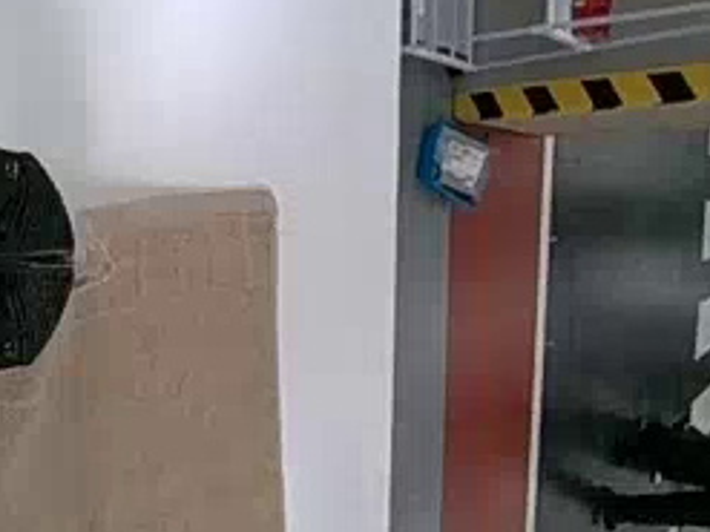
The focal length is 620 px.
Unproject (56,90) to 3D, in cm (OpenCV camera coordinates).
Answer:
(-17.0, -10.0, 33.5)

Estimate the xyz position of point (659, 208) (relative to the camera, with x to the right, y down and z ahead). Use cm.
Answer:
(216.5, -41.5, 472.9)

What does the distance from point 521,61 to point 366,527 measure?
1.817 meters

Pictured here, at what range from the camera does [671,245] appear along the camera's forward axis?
505.2cm

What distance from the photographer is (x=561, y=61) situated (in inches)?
79.42

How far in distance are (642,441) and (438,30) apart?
387.8 cm

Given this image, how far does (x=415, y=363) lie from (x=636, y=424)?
3.114 m

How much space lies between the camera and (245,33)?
17.37 inches

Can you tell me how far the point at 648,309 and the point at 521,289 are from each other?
7.291ft

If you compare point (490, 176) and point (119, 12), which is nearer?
point (119, 12)

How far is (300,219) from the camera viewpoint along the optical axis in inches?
19.71

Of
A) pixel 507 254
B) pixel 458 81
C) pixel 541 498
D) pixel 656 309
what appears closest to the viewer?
pixel 458 81

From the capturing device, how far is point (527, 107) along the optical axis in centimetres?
214.5

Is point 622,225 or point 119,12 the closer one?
point 119,12

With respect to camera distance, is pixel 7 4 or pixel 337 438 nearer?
pixel 7 4

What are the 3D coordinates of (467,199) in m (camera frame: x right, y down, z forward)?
(0.383, -0.231, 2.233)

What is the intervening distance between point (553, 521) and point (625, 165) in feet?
7.036

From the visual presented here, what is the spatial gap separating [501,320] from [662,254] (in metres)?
2.670

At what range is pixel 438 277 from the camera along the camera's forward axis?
7.579ft

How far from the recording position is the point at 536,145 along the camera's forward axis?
2933 millimetres

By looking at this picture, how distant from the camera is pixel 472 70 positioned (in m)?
2.187

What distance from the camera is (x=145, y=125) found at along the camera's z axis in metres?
0.382

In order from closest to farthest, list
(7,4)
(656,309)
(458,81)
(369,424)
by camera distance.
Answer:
(7,4) < (369,424) < (458,81) < (656,309)
